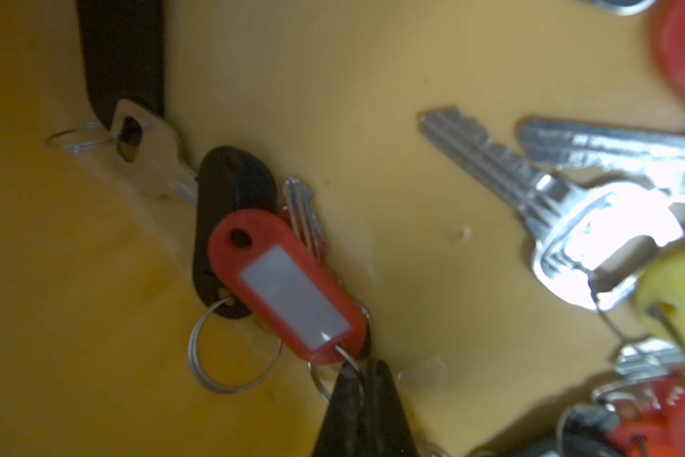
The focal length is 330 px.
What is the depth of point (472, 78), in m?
0.064
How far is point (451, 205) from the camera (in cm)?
7.4
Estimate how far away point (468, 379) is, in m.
0.088
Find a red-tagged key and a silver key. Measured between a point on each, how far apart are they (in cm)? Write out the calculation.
Red-tagged key: at (268, 269), depth ≈ 8.4 cm
Silver key: at (581, 224), depth ≈ 6.7 cm
Offset in the image plane ≈ 6.9 cm
Depth offset = 8.4 - 6.7 = 1.7 cm
Distance = √(offset in the image plane² + depth offset²) = √(6.9² + 1.7²) = 7.1 cm
